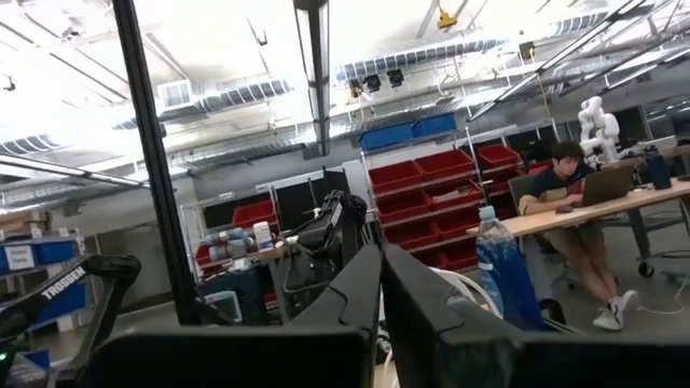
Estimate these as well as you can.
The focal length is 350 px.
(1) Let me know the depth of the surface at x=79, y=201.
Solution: 4.77 m.
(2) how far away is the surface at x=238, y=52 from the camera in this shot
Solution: 3.50 m.
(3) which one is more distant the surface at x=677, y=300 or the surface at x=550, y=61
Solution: The surface at x=550, y=61.
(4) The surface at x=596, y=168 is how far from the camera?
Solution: 2.83 m.
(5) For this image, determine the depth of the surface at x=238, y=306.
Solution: 2.35 m.
